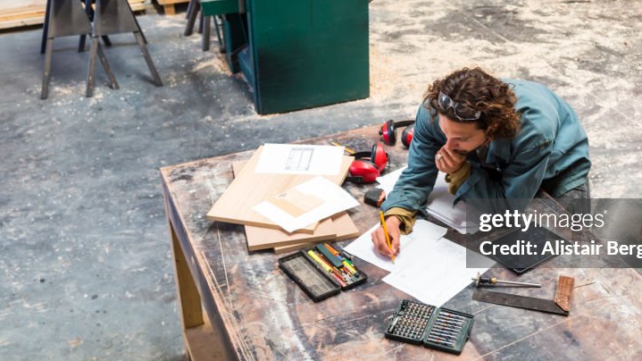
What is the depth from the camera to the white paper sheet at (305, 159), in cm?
229.5
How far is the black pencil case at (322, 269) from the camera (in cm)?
184.2
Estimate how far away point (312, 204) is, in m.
2.07
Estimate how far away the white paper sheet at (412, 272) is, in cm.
188.8
